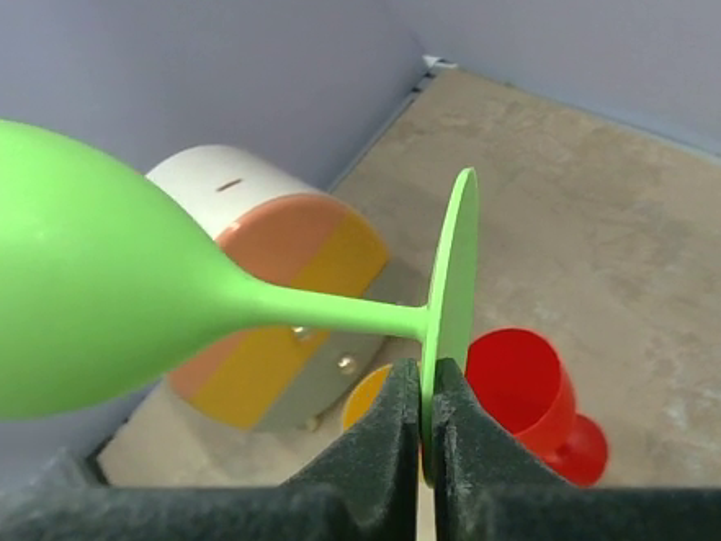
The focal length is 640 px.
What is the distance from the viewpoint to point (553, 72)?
0.739m

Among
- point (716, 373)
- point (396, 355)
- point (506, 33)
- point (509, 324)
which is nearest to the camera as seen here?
point (716, 373)

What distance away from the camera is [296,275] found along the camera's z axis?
0.575m

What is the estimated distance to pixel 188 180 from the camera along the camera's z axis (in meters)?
0.603

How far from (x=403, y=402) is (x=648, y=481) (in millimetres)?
477

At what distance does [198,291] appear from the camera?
0.525ft

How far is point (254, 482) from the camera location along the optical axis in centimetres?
70.6

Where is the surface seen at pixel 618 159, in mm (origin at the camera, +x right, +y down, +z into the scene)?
(281, -121, 677)

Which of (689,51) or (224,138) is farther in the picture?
(224,138)

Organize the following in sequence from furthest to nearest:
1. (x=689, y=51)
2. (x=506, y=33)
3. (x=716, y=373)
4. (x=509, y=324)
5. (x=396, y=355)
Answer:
(x=506, y=33), (x=396, y=355), (x=509, y=324), (x=689, y=51), (x=716, y=373)

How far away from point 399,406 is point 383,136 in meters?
0.809

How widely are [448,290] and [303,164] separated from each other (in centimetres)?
78.8

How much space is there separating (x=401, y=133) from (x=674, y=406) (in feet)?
1.696

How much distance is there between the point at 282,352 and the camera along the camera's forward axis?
604 millimetres

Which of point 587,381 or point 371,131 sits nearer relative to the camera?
point 587,381

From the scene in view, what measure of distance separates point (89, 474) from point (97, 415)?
0.077 m

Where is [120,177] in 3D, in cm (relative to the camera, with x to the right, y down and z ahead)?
(-5.8, -2.2, 16.4)

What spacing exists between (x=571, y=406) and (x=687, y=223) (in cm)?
27.9

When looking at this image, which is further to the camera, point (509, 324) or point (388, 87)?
point (388, 87)

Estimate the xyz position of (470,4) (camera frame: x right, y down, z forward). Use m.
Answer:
(0.130, -0.314, 0.758)

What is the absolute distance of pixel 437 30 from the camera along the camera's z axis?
86.2 cm

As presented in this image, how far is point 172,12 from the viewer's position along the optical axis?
731 mm

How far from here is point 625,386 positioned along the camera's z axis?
21.63 inches
